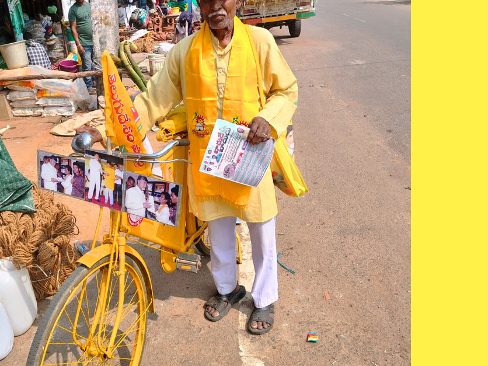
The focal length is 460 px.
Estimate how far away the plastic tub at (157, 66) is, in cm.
764.8
